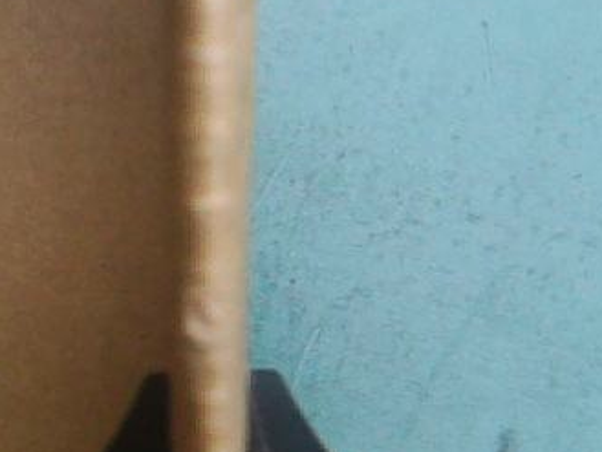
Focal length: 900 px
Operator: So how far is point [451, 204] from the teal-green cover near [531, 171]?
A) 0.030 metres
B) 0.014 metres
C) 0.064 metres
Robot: A) 0.030 metres
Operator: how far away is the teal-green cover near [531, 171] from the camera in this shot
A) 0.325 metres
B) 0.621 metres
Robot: A) 0.325 metres
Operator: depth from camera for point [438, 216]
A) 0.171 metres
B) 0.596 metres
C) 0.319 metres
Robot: C) 0.319 metres
